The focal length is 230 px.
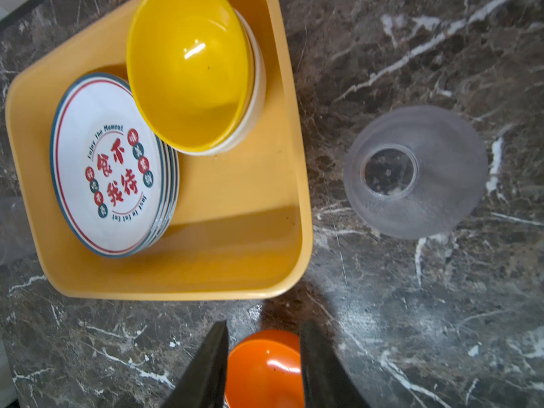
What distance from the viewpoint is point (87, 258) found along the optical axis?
12.39 inches

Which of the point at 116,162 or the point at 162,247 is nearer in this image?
the point at 116,162

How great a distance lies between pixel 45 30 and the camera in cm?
32.6

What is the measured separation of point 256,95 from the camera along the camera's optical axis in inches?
6.80

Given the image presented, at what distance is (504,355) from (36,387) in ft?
2.60

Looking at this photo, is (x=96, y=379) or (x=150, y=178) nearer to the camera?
(x=150, y=178)

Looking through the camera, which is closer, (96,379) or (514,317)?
(514,317)

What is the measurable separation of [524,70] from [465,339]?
211 mm

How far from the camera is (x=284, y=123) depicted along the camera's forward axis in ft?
0.76

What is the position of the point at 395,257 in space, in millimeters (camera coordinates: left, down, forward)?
(-116, 47, 220)

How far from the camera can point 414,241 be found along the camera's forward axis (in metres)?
0.21

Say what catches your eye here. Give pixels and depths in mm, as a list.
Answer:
- cream bowl (258, 81): 171 mm

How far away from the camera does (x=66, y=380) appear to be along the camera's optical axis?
1.418 feet

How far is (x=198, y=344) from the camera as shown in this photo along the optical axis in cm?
31.2

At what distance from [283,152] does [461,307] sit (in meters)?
0.21

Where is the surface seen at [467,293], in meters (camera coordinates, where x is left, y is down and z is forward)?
(-0.170, 0.073, 0.206)

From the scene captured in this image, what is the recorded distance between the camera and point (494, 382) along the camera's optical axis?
0.21 m

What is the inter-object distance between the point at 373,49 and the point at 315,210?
14.5cm
